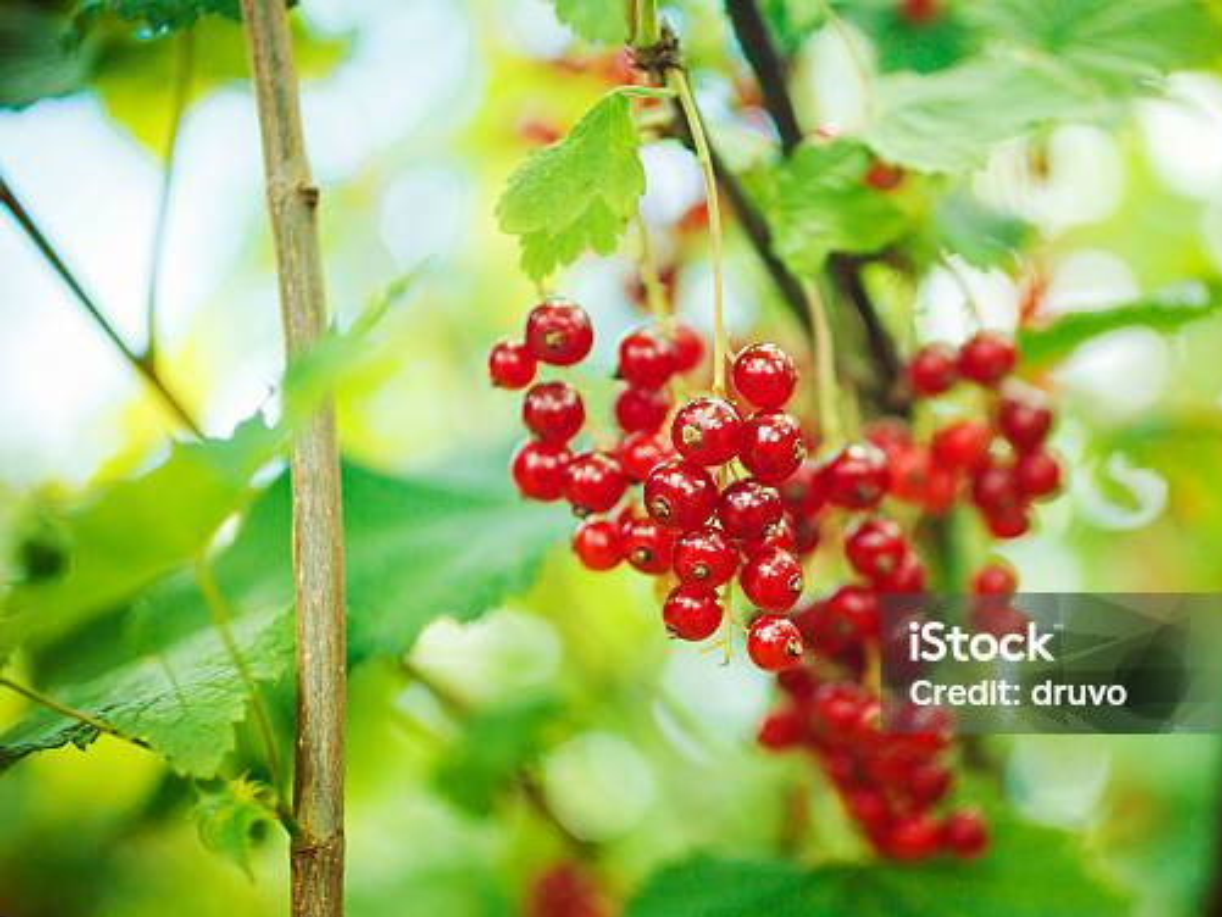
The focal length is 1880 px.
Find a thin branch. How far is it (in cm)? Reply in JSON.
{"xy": [167, 184], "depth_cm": 31.1}
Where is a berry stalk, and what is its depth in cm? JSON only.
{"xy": [715, 223], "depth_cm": 24.1}
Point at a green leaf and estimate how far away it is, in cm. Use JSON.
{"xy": [403, 554], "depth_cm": 32.7}
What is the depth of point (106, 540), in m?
0.237
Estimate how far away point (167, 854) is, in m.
0.410
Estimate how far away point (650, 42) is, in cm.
25.5
